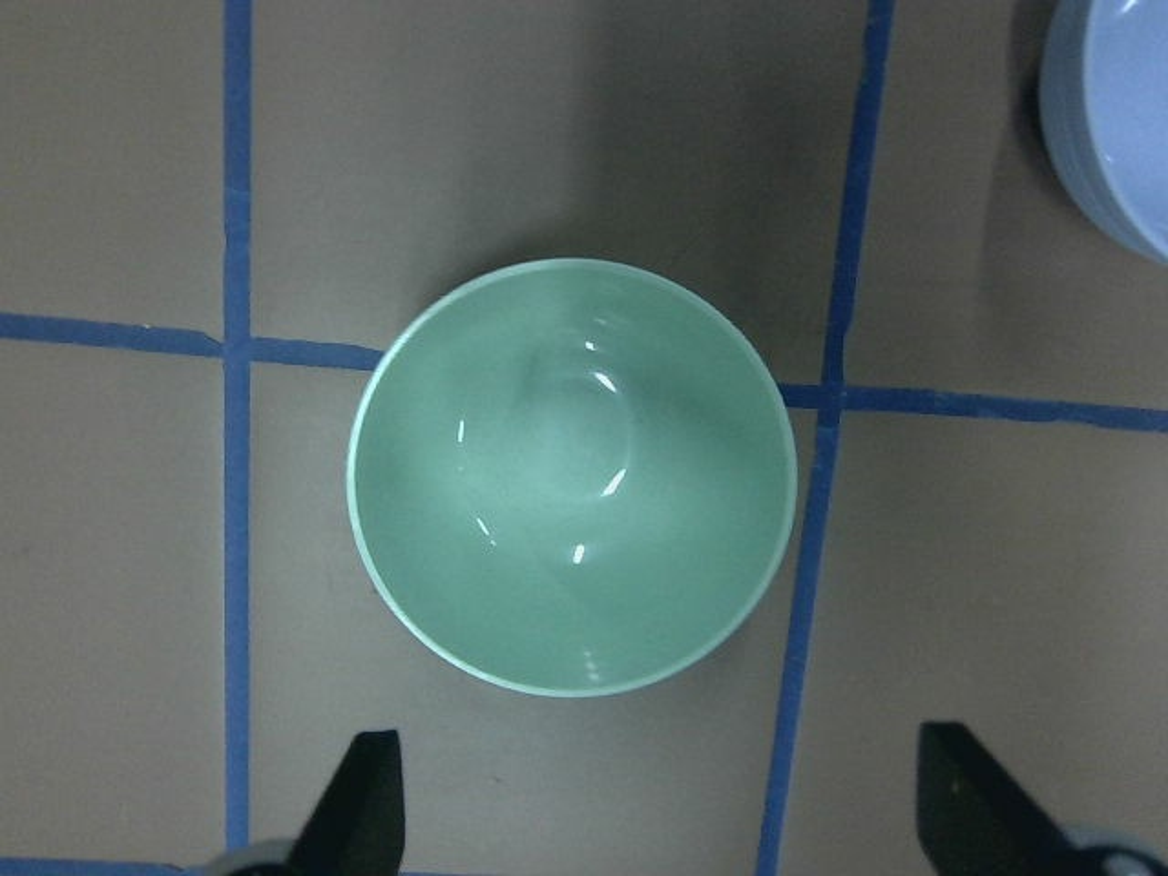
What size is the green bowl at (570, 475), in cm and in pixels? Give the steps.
Actual size ≈ 14.8 cm
Edge pixels: (347, 478), (794, 478)
Size in pixels = 794 - 347 = 447 px
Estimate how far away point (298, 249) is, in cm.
32.4
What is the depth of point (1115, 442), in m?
0.37
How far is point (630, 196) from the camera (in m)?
0.33
